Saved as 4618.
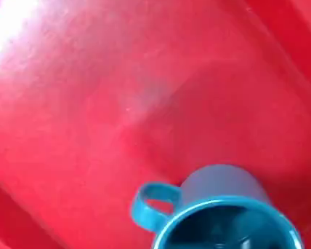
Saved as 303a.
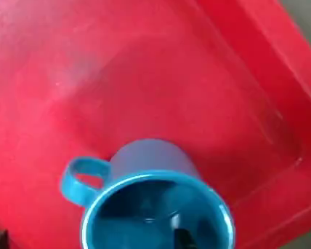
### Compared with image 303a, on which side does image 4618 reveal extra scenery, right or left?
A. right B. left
B

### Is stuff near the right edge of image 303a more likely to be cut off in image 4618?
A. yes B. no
A

